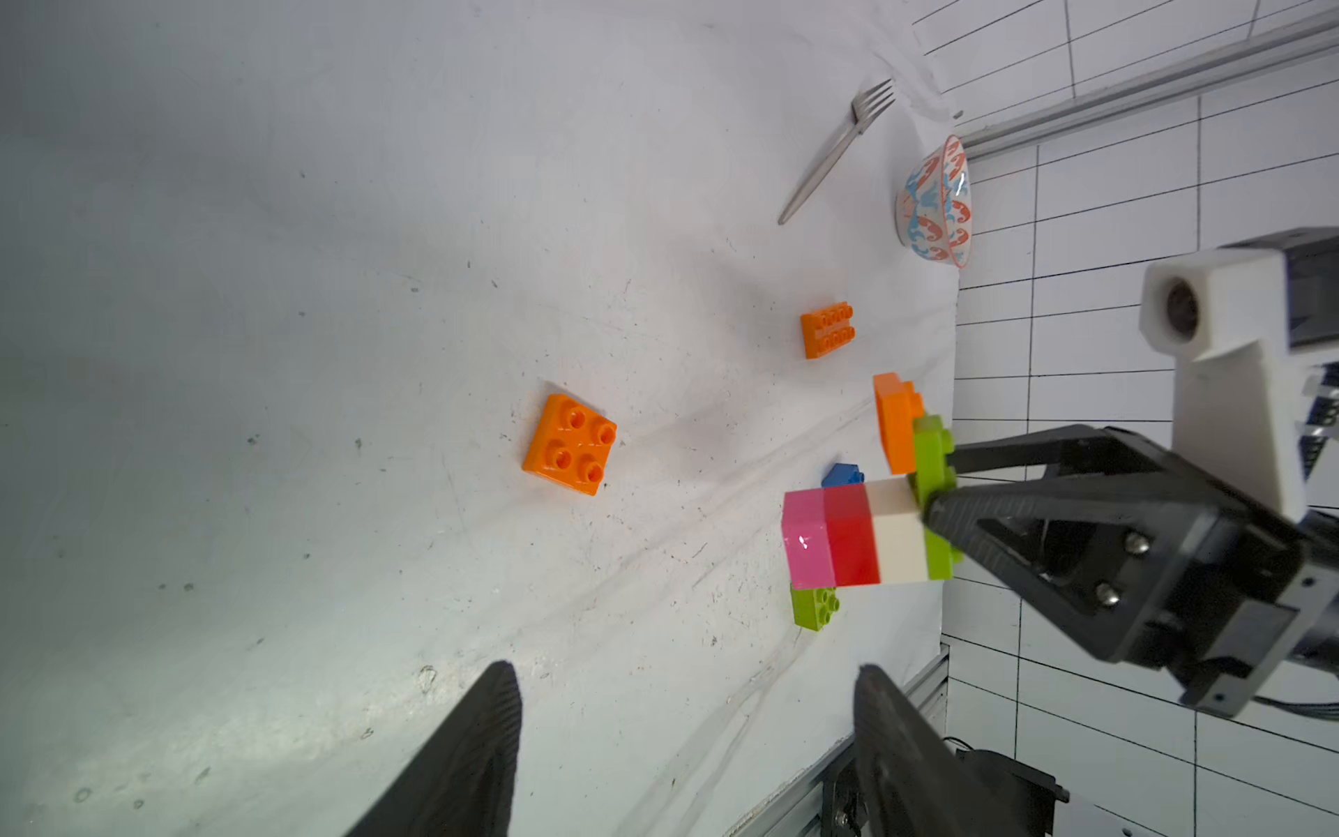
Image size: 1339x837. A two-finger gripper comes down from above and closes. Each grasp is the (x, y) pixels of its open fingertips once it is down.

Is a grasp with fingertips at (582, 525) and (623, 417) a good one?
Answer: No

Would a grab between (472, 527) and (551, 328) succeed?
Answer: No

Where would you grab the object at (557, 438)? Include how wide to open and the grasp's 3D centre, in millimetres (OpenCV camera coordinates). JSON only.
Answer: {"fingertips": [[513, 417], [616, 469]], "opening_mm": 55, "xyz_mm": [-52, 10, 199]}

